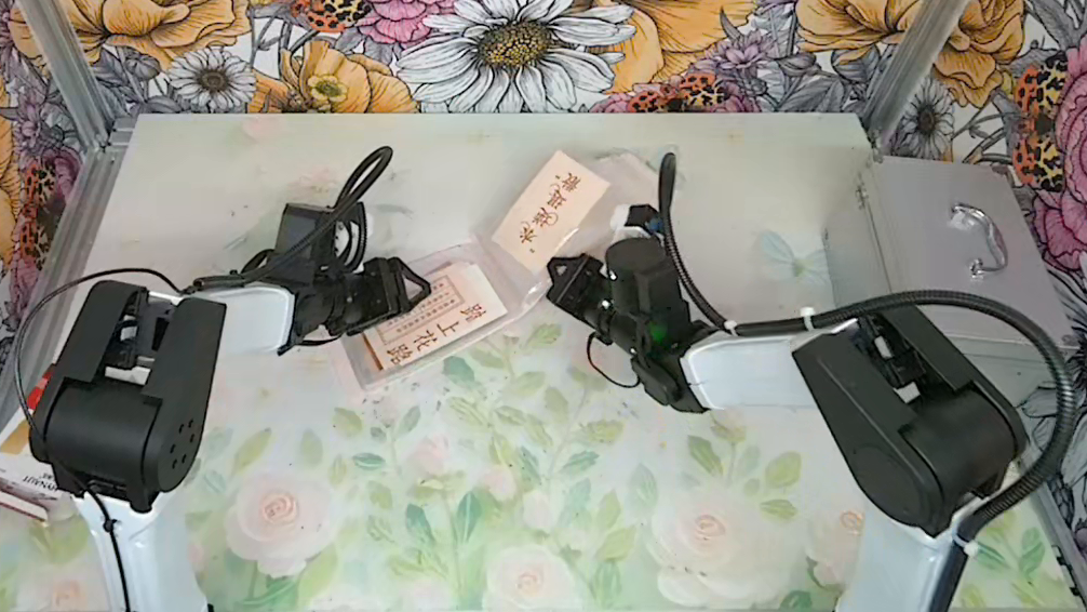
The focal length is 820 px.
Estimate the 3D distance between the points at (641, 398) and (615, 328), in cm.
16.3
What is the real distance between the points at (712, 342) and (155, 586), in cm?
48.0
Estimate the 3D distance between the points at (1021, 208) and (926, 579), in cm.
55.7
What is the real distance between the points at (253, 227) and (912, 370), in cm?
80.8
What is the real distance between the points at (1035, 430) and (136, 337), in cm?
99.1
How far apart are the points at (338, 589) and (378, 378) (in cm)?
23.0
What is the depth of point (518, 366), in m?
0.992
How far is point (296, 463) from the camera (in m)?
0.909
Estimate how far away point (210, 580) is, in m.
0.828
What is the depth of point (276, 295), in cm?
72.7
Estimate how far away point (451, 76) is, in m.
1.217
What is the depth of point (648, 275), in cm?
75.8
